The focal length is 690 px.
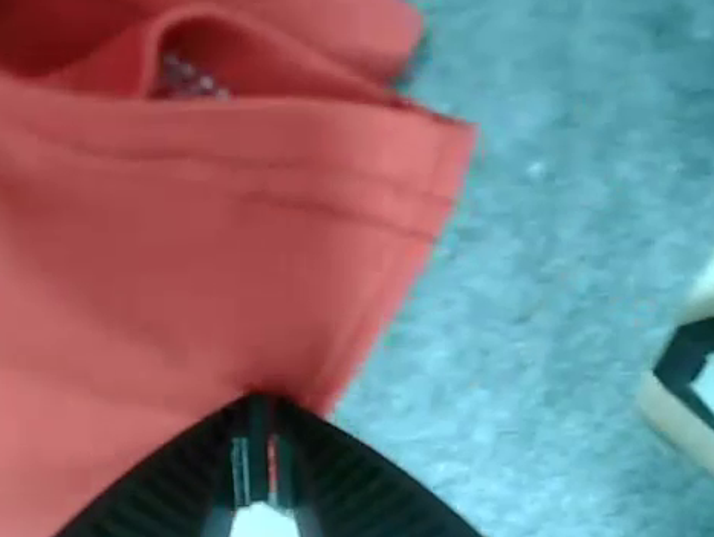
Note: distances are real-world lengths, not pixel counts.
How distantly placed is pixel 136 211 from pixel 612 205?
0.089m

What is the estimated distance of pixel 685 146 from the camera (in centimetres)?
13.3

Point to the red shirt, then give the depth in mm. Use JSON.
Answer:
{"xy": [52, 236], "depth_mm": 119}

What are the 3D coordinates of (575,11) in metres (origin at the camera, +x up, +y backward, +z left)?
(0.042, -0.119, -0.036)

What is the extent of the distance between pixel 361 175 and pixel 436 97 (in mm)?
19

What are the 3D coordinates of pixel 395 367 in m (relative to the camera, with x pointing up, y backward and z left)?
(-0.022, -0.152, -0.008)

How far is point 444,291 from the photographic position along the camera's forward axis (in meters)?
0.143

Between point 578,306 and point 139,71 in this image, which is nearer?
point 139,71

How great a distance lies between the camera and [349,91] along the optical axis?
0.113 m

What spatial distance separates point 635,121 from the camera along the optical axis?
0.130 m

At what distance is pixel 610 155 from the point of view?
13.2 cm

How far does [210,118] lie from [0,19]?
0.034m

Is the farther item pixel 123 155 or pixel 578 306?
pixel 578 306

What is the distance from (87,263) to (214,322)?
0.026 m

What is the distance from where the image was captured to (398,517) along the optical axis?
0.096 metres

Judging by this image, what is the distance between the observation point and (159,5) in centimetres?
10.3

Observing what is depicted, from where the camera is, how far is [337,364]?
138 mm
